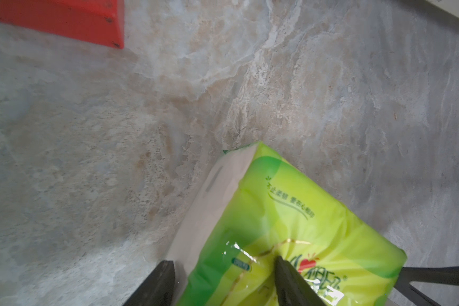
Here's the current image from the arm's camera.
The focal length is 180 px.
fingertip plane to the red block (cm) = 3.8
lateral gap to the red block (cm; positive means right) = -6.4
